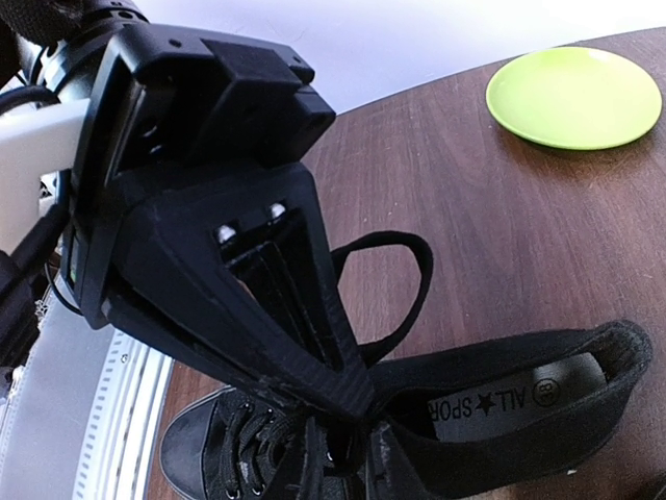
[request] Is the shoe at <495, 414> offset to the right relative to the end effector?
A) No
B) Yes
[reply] B
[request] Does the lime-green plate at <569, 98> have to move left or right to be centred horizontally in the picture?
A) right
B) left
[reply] B
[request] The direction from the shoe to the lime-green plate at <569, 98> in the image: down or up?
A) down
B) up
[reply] B
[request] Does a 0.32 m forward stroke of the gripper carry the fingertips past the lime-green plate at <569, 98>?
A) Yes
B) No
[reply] A
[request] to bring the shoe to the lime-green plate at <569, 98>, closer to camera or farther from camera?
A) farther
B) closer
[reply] A
